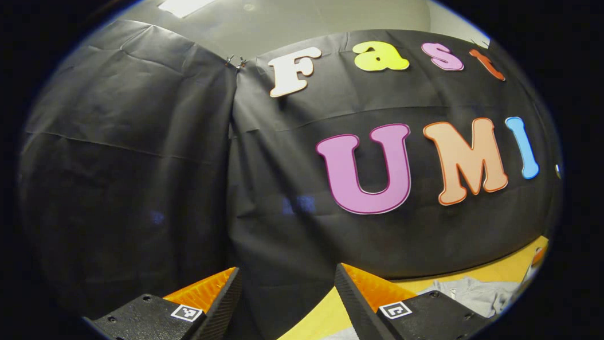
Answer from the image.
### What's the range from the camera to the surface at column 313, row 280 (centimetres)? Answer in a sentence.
Measured from the camera, the surface at column 313, row 280 is 58.1 centimeters away.

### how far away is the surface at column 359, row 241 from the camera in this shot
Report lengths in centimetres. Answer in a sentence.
The surface at column 359, row 241 is at a depth of 56.6 centimeters.

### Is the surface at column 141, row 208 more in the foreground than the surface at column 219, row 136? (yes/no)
yes

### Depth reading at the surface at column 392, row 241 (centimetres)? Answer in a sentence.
The z-distance from the camera to the surface at column 392, row 241 is 53.1 centimeters.

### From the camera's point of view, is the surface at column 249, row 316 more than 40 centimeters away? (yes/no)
yes

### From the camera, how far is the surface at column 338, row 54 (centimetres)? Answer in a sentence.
Along the camera's viewing axis, the surface at column 338, row 54 is 65.5 centimeters out.

